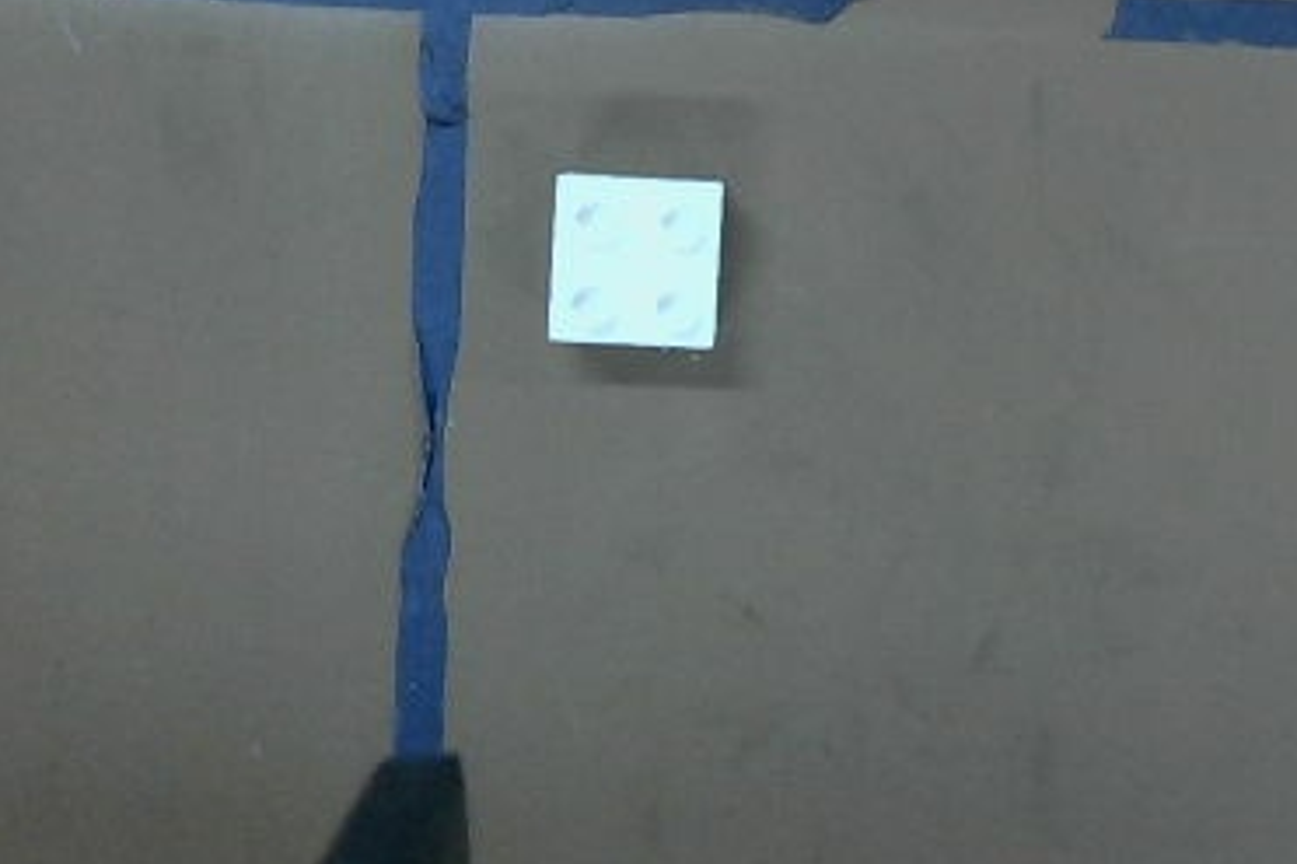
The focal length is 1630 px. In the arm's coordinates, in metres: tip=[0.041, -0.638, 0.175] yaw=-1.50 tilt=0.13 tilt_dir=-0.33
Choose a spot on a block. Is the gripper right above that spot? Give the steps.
Block: at (634, 239)
Spot straight below the gripper: (852, 494)
Offset right in the picture ≈ -0.041 m
Offset up in the picture ≈ 0.053 m
Picture right, in the arm's axes = (cos(yaw), sin(yaw)) = (cos(-1.50), sin(-1.50)) = (0.071, -0.997)
Picture up, in the arm's axes = (-sin(yaw), cos(yaw)) = (0.997, 0.071)
Move = offset right * picture right + offset up * picture up = -0.041 * (0.071, -0.997) + 0.053 * (0.997, 0.071) = (0.050, 0.045) m
Goal = tip + move = (0.041, -0.638) + (0.050, 0.045) = (0.091, -0.593) m
Distance to move = sqrt(0.050^2 + 0.045^2) = 0.067 m
Lined up (within 0.02 m)? 0.067 >= 0.02, so no
